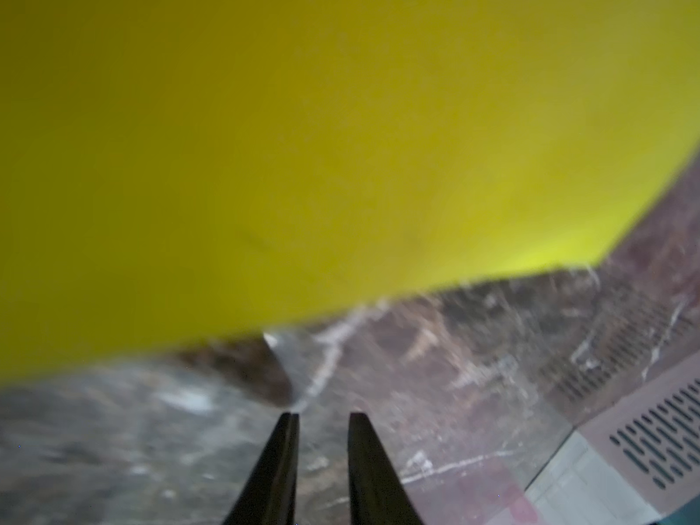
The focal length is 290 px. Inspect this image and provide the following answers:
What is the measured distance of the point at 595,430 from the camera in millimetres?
392

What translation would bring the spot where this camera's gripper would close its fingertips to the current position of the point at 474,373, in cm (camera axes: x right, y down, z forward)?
(6.9, 0.1, 5.7)

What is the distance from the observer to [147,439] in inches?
3.05

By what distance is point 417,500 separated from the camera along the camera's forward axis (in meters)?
0.259

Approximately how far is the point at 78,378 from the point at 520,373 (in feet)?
0.671

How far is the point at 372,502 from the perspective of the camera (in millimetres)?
65

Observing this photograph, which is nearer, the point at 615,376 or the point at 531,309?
the point at 531,309

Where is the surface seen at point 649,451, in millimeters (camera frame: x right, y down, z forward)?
(342, 203, 371)

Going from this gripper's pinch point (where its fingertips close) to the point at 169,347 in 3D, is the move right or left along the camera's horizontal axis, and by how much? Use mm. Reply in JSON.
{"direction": "left", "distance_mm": 34}

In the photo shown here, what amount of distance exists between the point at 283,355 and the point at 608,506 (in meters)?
0.498

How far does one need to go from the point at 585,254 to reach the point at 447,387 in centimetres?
8.0

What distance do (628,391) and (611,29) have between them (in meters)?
0.468

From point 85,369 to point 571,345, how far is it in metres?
0.235

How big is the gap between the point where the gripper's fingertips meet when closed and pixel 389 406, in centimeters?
4.5

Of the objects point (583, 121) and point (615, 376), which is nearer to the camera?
point (583, 121)

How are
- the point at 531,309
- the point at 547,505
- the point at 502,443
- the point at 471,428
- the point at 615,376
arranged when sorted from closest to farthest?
1. the point at 531,309
2. the point at 471,428
3. the point at 502,443
4. the point at 615,376
5. the point at 547,505

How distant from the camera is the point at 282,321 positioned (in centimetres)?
7.6

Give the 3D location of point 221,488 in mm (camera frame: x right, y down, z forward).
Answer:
(-50, 81, 109)

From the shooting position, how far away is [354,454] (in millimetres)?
80

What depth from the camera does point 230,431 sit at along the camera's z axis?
0.092 meters

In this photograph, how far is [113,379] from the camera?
63 millimetres

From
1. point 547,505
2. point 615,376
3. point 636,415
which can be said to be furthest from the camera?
point 547,505

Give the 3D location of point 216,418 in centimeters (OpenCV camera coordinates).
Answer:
(-4.1, 4.4, 8.5)

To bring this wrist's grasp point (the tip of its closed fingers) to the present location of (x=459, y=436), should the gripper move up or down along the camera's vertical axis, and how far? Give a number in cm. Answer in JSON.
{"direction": "down", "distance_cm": 5.8}

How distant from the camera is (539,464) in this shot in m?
0.454

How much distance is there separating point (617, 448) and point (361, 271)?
476 millimetres

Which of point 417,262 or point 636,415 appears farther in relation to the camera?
point 636,415
